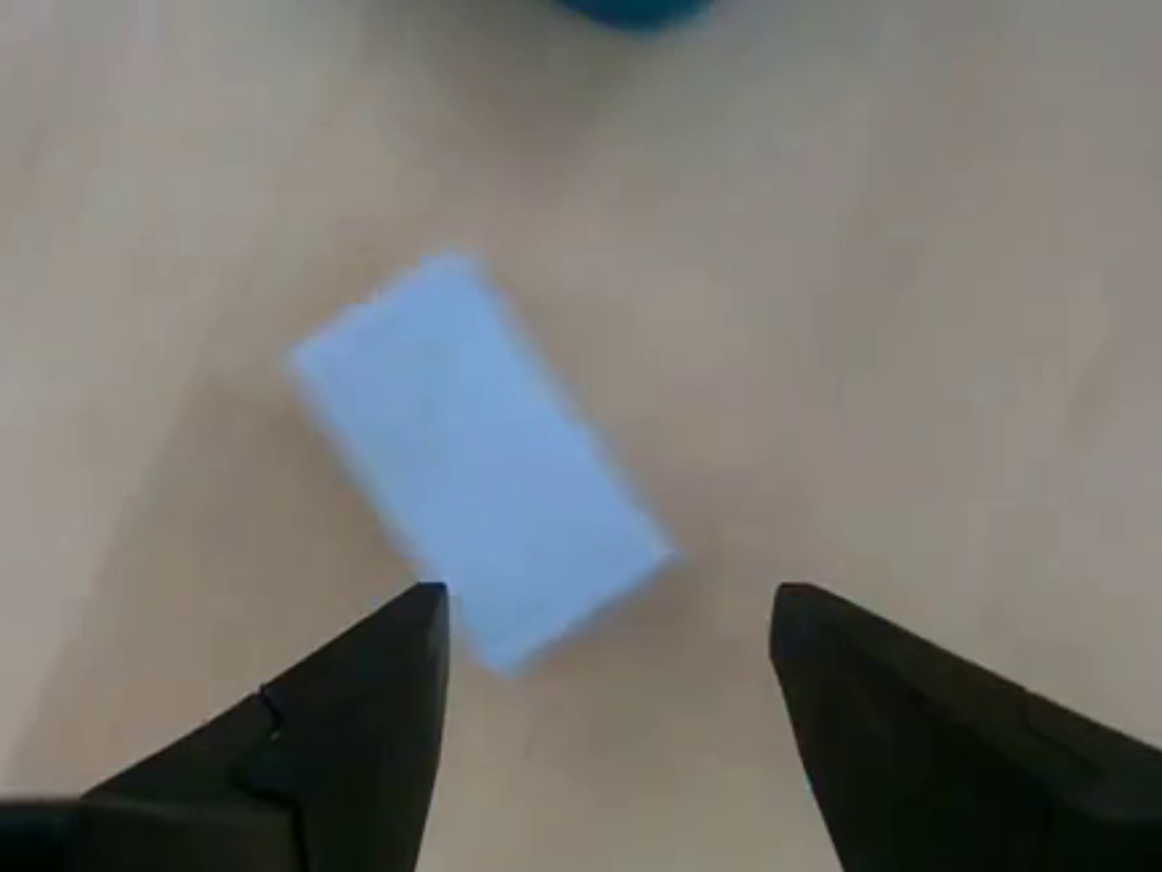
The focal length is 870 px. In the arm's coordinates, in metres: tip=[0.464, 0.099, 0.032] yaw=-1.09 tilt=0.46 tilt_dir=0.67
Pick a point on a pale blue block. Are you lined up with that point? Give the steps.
Pale blue block: pixel (514, 517)
Spot straight below the gripper: (627, 602)
Gap right in the image ≈ -0.019 m
Gap up in the image ≈ 0.014 m
Image right, in the arm's axes = (cos(yaw), sin(yaw)) = (cos(-1.09), sin(-1.09)) = (0.462, -0.887)
Image up, in the arm's axes = (-sin(yaw), cos(yaw)) = (0.887, 0.462)
Move = gap right · image right + gap up · image up = -0.019 · (0.462, -0.887) + 0.014 · (0.887, 0.462) = (0.004, 0.023) m
Target = tip + move = (0.464, 0.099) + (0.004, 0.023) = (0.468, 0.122) m
Length of the move = √(0.004² + 0.023²) = 0.023 m
Lined up (within 0.02 m)? 0.023 ≥ 0.02, so no
